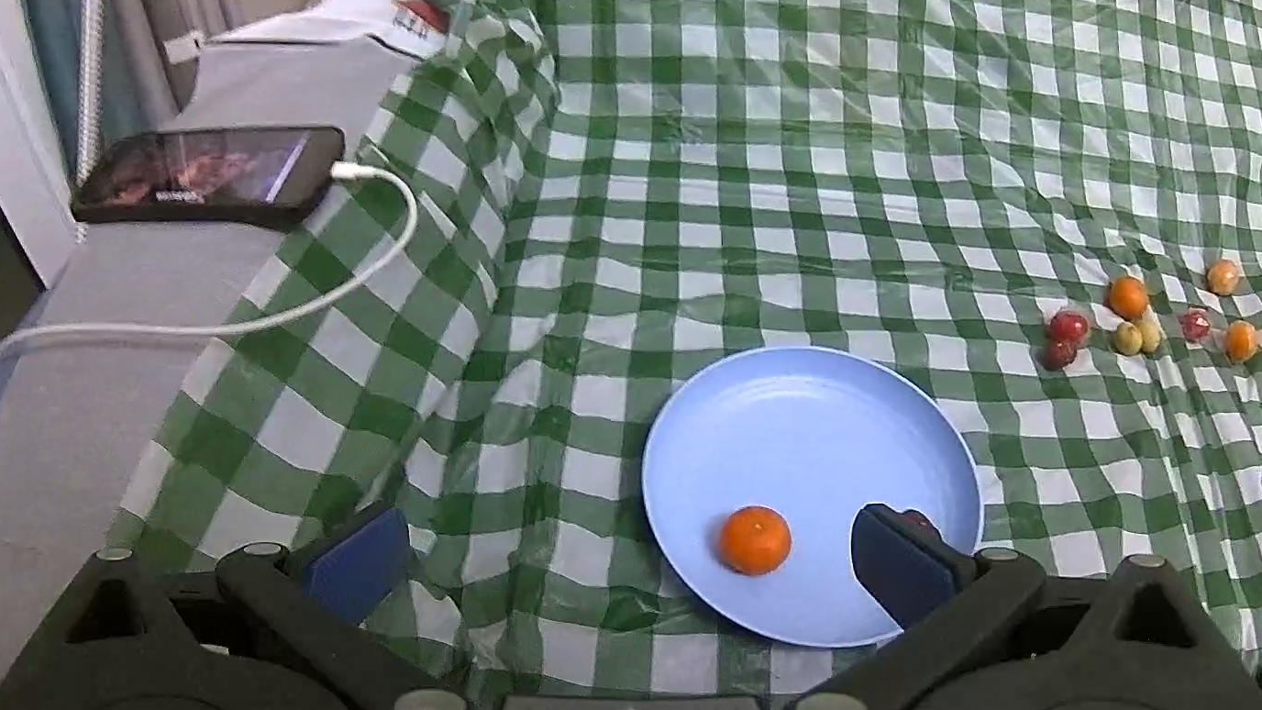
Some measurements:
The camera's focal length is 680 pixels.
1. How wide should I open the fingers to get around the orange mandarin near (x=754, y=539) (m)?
0.040 m.
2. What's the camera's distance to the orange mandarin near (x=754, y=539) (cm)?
33.8 cm.
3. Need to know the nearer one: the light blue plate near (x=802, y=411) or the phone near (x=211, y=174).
The phone.
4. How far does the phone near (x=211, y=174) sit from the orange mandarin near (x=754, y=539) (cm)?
34.8 cm.
